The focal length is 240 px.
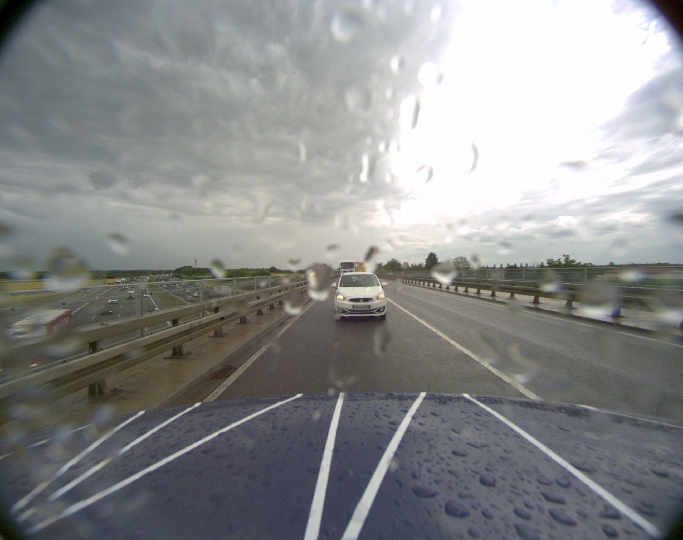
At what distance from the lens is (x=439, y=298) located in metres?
13.1

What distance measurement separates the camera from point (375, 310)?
7527mm

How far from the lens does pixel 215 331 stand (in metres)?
4.85

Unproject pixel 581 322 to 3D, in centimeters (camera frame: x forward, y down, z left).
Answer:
(648, 134, -646)

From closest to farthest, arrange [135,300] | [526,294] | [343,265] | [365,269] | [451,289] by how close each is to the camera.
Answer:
[135,300]
[526,294]
[451,289]
[343,265]
[365,269]

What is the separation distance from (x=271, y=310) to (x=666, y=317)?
10.6 m

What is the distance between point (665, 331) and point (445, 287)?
13.9 meters

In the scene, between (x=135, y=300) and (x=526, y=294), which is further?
(x=526, y=294)

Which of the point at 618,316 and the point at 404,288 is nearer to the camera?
the point at 618,316

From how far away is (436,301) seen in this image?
38.9 ft

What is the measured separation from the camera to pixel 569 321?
6857mm

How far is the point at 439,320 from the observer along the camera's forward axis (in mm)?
7611

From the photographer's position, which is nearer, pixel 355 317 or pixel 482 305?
pixel 355 317

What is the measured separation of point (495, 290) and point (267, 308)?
10.1m

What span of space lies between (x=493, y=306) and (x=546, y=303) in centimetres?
226

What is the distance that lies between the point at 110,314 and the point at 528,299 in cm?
1416

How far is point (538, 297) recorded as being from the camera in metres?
8.61

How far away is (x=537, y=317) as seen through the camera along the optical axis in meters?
7.44

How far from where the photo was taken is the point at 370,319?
793 centimetres

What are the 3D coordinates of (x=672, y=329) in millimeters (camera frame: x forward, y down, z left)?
(5514, 1302, -7573)

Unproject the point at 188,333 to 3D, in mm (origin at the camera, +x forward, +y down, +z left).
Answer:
(4004, 1016, 2577)

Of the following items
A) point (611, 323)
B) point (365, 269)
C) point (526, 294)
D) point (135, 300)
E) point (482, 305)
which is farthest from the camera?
point (365, 269)

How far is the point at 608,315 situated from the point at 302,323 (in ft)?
30.0
